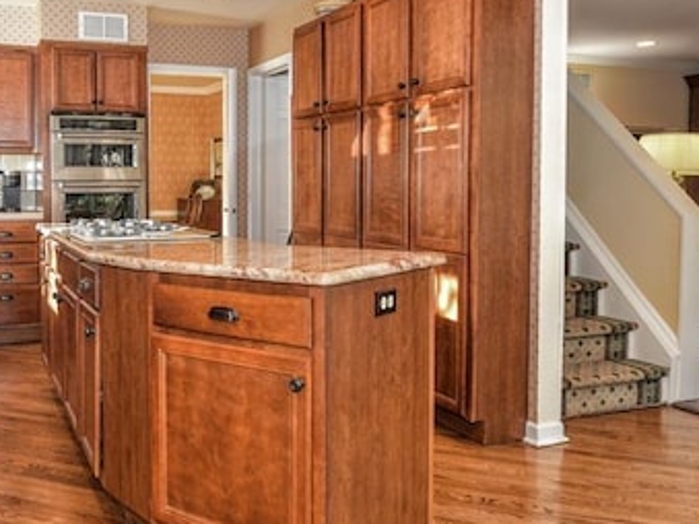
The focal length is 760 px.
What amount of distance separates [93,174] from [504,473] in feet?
12.0

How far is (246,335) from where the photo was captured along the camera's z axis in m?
2.07

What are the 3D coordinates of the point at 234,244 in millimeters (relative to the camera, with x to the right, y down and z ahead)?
(-420, -64, 2724)

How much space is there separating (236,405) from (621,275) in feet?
10.6

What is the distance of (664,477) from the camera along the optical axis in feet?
10.6

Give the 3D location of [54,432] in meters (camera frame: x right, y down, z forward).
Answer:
(-1.36, 0.79, 3.42)

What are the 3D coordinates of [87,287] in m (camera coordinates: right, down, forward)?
(-0.95, 0.10, 2.66)

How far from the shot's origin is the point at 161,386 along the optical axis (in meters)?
2.25

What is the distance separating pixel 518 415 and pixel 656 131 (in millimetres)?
6413

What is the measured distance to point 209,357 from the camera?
2.14 meters

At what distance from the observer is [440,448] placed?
3438mm

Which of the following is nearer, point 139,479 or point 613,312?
point 139,479

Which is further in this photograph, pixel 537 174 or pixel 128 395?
pixel 537 174

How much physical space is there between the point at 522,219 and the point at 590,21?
163 inches

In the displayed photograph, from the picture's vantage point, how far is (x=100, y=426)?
8.44 feet

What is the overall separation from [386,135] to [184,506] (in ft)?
7.35

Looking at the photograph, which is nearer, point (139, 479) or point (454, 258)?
point (139, 479)

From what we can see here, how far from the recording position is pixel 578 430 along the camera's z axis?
3.79m

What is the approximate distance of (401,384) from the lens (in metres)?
2.28

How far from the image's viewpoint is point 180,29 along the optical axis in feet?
20.4

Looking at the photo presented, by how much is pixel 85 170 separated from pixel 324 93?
2069mm

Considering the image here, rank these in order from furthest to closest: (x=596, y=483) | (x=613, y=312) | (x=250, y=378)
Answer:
(x=613, y=312)
(x=596, y=483)
(x=250, y=378)

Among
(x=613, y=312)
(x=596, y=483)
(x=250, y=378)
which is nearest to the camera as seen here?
(x=250, y=378)
